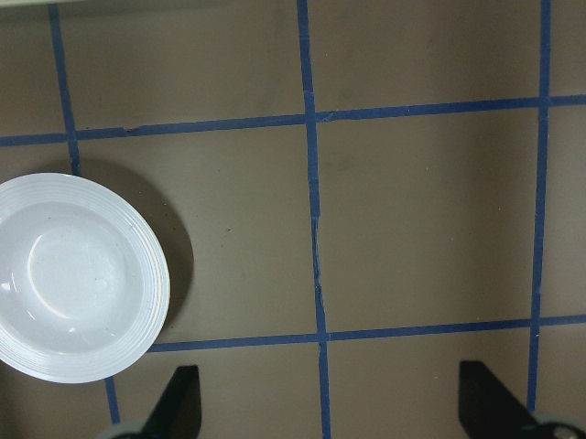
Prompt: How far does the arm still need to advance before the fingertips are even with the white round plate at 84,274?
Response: In the pointing direction, the distance still to close between the jaws and the white round plate at 84,274 is 29.3 centimetres.

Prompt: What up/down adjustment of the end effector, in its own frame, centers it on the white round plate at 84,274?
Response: For the arm to point straight at the white round plate at 84,274, its up/down shift in the tool frame is 3.4 centimetres down.

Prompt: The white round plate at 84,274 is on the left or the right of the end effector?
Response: The lateral correction needed for the white round plate at 84,274 is to the left.

